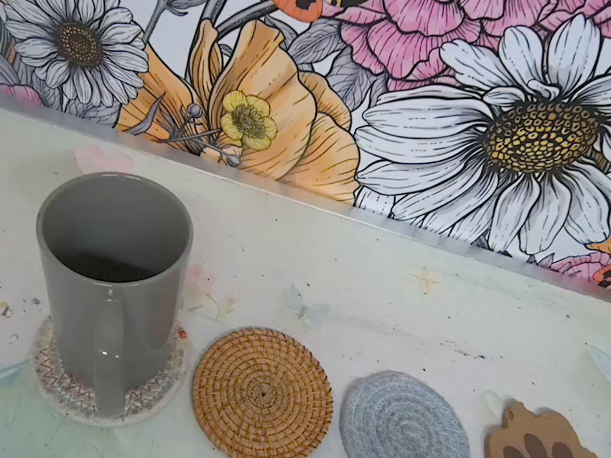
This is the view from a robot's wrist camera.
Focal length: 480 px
What is the longest measurement of the grey mug at (114, 229)? A rough figure will do.
13 cm
Is the grey mug at (114, 229) more than 4 cm in width?
yes
How far back from the lens is the patterned round coaster at (406, 444)? A rough figure will do.
38 cm
What is the distance between the camera and the grey mug at (114, 229)? A rough figure will do.
30 cm
